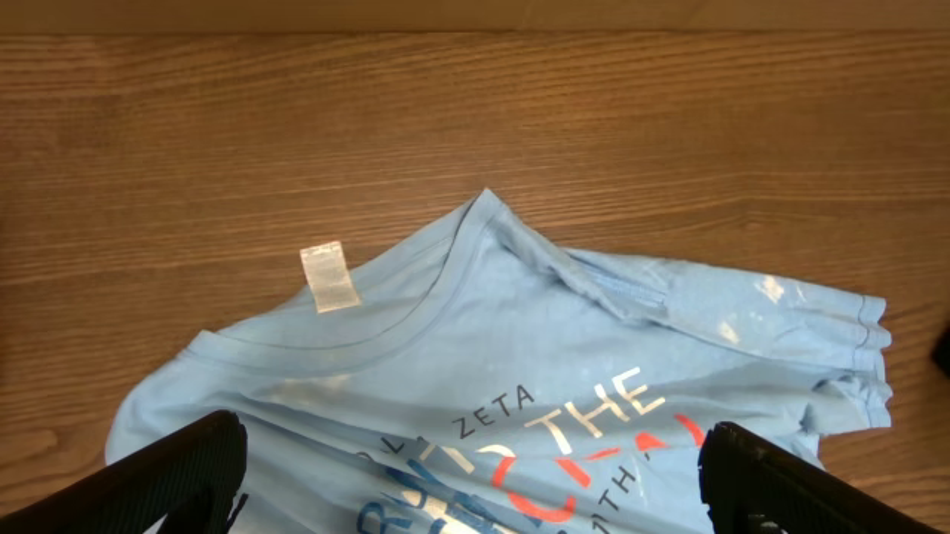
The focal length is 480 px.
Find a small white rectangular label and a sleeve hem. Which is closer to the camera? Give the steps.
Small white rectangular label: at (330, 278), depth ≈ 31.7 cm
Sleeve hem: at (869, 343), depth ≈ 37.6 cm
Comparison: 31.7 < 37.6
Closer: small white rectangular label
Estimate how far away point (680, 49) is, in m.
0.405
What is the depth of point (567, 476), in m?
0.317
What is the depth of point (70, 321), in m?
0.287
